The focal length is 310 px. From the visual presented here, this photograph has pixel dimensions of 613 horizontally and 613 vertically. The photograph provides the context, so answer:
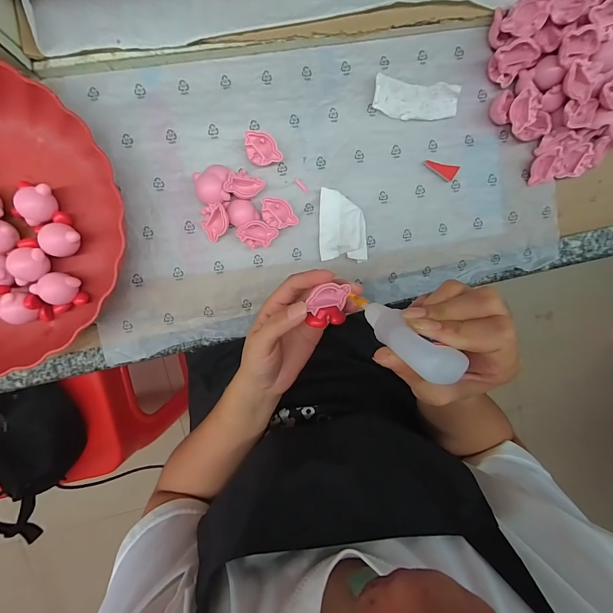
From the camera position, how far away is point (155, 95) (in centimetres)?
28.9

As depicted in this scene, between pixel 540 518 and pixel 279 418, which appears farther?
pixel 279 418

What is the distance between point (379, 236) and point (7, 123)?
1.153 feet

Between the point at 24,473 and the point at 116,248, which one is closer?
the point at 116,248

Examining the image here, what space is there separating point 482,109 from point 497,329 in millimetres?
285

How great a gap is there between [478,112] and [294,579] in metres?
0.43

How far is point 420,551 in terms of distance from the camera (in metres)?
0.21

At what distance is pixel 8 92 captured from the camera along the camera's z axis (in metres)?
0.26

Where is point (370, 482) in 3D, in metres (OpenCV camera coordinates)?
(0.053, 0.145, 0.259)

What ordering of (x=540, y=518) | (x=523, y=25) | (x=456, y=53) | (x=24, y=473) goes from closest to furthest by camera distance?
1. (x=540, y=518)
2. (x=523, y=25)
3. (x=456, y=53)
4. (x=24, y=473)

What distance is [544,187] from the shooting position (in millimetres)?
324

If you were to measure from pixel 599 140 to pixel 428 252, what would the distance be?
200 millimetres

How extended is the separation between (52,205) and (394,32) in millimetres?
348

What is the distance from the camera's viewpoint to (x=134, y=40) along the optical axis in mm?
268

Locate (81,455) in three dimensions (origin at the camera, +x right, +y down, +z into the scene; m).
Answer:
(-0.408, 0.270, 0.570)

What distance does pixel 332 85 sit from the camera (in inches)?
11.83

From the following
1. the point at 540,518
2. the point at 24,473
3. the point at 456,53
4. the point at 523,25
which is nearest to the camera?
the point at 540,518

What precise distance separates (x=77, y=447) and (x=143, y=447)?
0.425 ft

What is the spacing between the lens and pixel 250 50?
0.29 meters

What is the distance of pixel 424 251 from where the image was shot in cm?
32.5

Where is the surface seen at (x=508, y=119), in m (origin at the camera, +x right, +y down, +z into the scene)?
(0.199, -0.184, 0.309)

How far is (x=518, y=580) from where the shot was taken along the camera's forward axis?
0.19m

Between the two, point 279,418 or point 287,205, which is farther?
point 279,418
